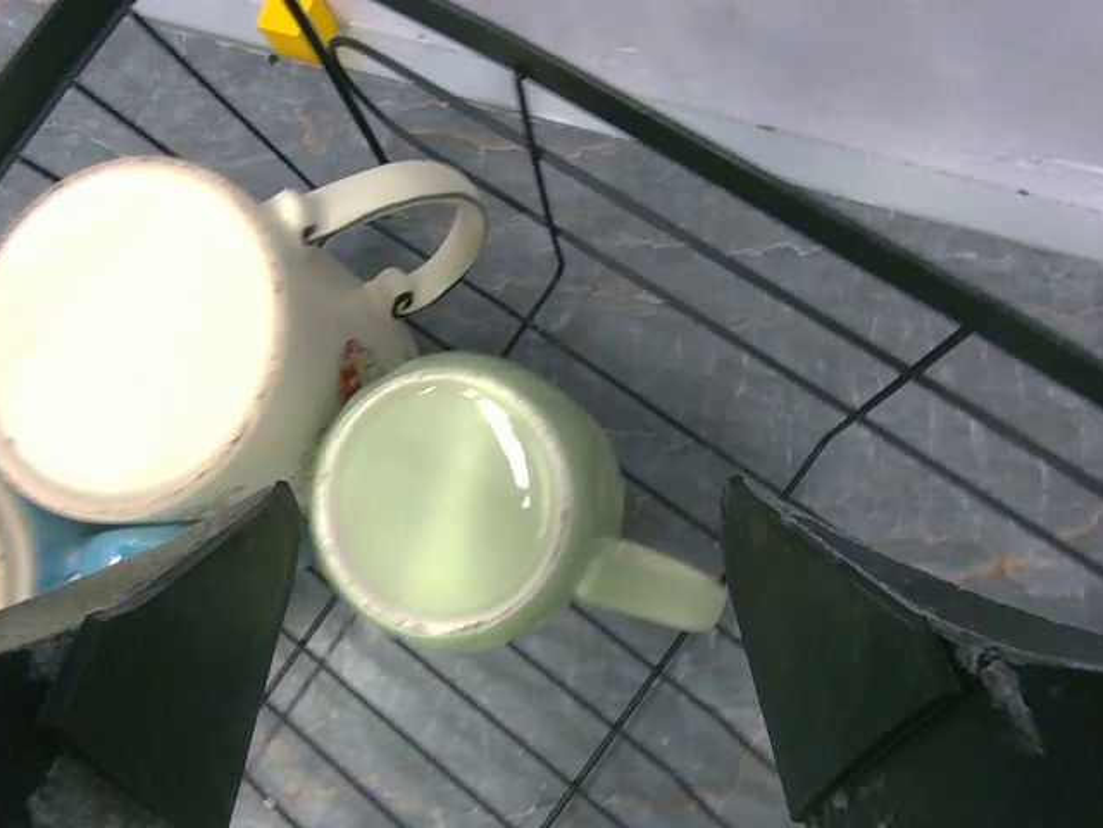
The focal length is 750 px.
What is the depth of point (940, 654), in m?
0.072
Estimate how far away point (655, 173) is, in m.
0.318
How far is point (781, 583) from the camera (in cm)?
11.5
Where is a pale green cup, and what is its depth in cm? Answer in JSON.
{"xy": [466, 501], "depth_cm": 19.6}
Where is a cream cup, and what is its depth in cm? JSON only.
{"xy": [133, 337], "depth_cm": 19.8}
